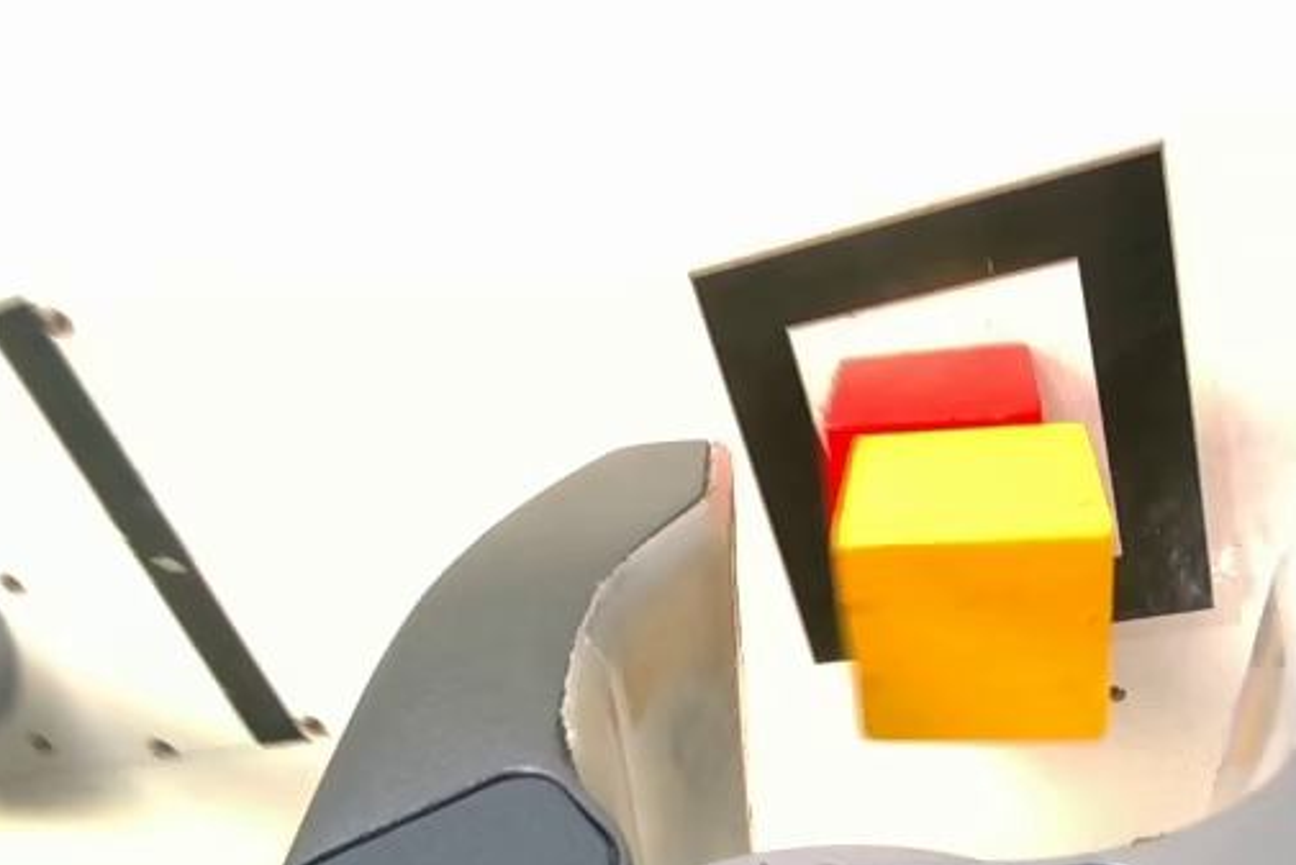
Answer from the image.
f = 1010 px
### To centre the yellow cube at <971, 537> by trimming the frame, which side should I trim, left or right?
left

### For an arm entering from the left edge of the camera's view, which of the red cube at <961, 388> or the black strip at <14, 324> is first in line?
the black strip

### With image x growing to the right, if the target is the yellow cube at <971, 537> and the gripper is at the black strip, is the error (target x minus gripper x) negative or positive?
positive

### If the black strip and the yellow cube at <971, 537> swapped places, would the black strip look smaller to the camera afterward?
no

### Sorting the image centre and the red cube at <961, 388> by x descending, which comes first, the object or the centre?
the object

